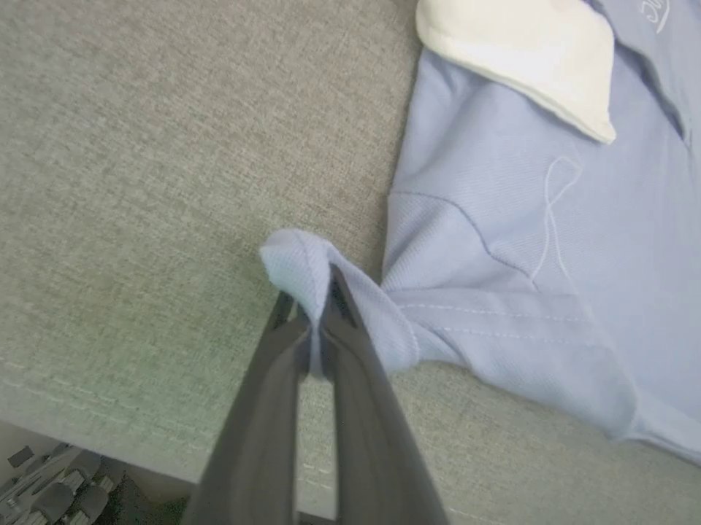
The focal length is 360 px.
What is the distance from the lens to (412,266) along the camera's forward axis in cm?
12.2

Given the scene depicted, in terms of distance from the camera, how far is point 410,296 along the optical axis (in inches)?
4.81

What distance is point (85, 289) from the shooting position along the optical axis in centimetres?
8.9

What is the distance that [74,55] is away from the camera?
0.087 metres

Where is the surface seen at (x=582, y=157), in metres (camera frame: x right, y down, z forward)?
(0.107, -0.049, 0.175)

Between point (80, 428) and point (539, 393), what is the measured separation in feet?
0.518

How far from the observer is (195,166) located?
0.102m

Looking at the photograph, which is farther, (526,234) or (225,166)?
(526,234)

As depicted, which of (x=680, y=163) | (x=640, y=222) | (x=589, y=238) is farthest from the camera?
(x=680, y=163)

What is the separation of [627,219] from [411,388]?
0.484 feet

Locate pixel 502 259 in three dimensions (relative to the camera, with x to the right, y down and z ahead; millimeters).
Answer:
(58, -2, 146)

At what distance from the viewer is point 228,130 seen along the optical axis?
106mm

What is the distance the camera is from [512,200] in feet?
0.472

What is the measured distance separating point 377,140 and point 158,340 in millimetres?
98

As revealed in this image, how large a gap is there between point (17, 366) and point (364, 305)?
9.7 cm

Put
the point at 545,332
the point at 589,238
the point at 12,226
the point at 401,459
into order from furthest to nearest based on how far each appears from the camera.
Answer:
the point at 589,238 > the point at 545,332 > the point at 12,226 > the point at 401,459

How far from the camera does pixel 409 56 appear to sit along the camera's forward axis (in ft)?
0.443

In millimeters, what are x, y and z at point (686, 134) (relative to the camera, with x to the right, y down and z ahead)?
(201, -77, 227)

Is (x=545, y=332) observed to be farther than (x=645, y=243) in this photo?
No

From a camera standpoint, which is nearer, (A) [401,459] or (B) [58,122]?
(A) [401,459]

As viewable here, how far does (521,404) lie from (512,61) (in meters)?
0.140

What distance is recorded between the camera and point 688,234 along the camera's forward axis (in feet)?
0.742

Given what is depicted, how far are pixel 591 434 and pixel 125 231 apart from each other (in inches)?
8.63
